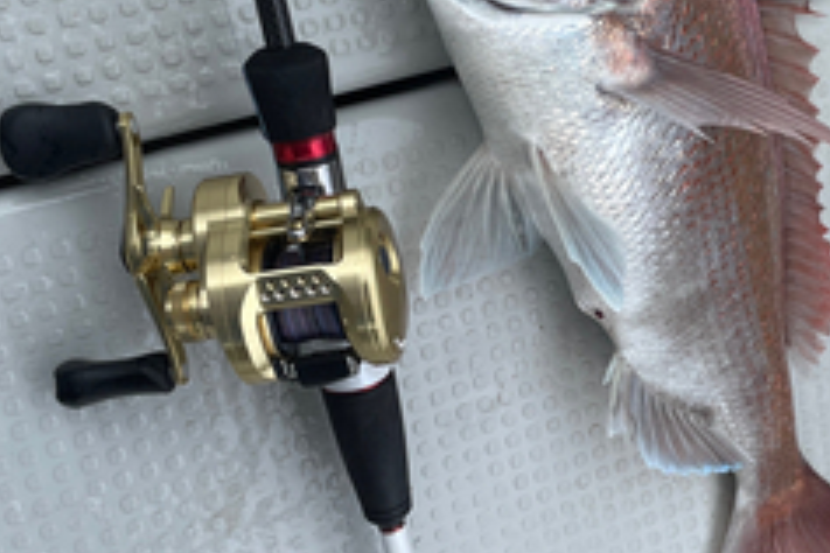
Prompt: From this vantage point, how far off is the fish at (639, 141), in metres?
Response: 0.614 meters

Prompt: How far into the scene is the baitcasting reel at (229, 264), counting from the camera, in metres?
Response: 0.577 meters

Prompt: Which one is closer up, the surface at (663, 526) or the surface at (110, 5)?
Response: the surface at (110, 5)

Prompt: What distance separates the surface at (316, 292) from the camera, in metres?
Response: 0.575 meters

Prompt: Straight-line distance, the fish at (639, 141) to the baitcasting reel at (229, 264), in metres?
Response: 0.142 meters

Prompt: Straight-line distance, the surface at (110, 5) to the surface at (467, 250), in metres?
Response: 0.150 meters

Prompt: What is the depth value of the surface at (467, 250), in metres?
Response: 0.656 meters

